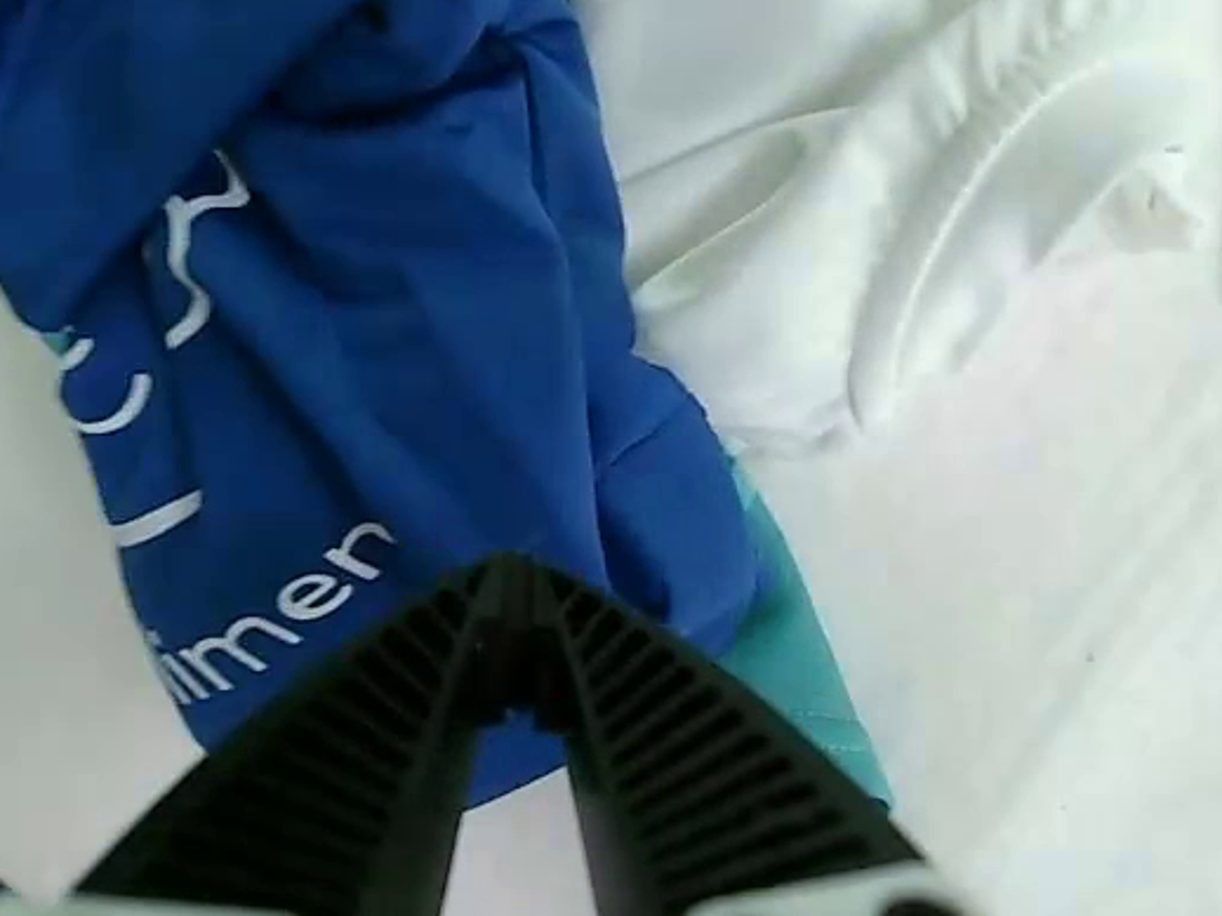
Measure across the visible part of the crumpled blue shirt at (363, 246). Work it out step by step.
Physical size ~ 10.4 cm
Edges: (60, 350), (606, 164)
Size in the image = sqrt((606 - 60)**2 + (350 - 164)**2) = 577 px
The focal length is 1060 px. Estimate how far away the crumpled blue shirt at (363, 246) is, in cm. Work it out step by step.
Distance = focal length * physical size / size in the image = 1060 * 10.4 / 577 = 19.1 cm
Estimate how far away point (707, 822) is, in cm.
8.8
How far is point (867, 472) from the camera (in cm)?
23.6
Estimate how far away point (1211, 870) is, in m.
0.229
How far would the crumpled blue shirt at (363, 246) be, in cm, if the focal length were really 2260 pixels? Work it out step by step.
Distance = focal length * physical size / size in the image = 2260 * 10.4 / 577 = 40.7 cm
